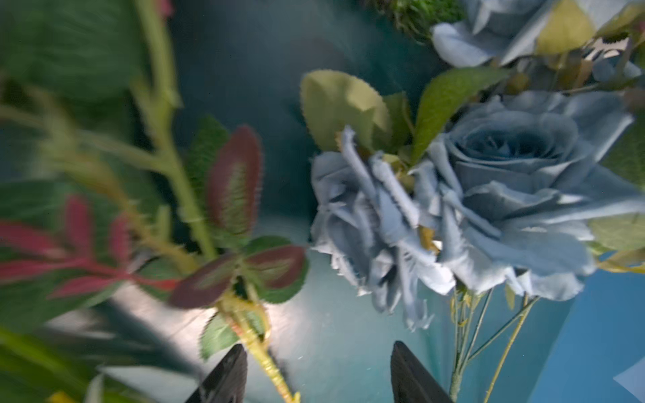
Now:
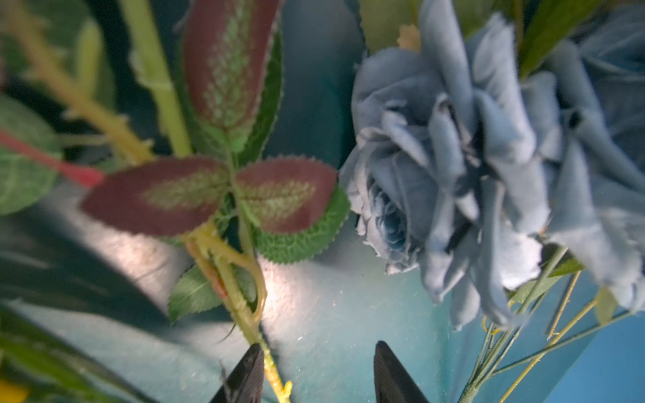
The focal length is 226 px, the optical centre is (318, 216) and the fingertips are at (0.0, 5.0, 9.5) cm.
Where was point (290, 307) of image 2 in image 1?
[289, 334]
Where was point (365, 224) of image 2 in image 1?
[337, 261]
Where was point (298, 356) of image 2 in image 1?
[302, 372]
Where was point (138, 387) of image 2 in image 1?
out of view
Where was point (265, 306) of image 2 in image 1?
[270, 336]
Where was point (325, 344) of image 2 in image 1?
[322, 358]
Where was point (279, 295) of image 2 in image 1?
[279, 326]
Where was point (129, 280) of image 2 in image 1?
[167, 336]
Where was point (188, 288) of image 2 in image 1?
[213, 334]
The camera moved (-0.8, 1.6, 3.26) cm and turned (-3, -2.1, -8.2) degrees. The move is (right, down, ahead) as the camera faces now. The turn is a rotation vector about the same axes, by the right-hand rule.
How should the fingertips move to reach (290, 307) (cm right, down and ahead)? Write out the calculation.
Same point in image 1: (289, 334)
Lens distortion: small
With the camera's turn undone = (289, 334) rotated by (3, 2.1, 8.2) degrees = (283, 314)
Shift in x = 283 - 290 = -7 px, too small to triangulate
Depth by eye ≈ 11.0 cm
Right of the camera ≈ -1.3 cm
Down from the camera ≈ 4.1 cm
Offset = (right, down, depth) - fingertips = (-1.3, 4.1, 11.0) - (0.0, 5.0, 9.5) = (-1.3, -0.9, 1.5) cm
Between the fingers? no
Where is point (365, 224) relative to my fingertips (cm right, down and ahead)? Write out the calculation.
Same point in image 1: (337, 261)
Lens distortion: small, but non-square pixels can throw off triangulation
Depth by eye ≈ 10.0 cm
Right of the camera = (x - centre x) * depth / focal length = (365 - 318) * 10.0 / 226 = 2.1 cm
Down from the camera = (y - centre y) * depth / focal length = (224 - 216) * 10.0 / 226 = 0.4 cm
Offset = (right, down, depth) - fingertips = (2.1, 0.4, 10.0) - (0.0, 5.0, 9.5) = (2.1, -4.6, 0.5) cm
Between the fingers? no
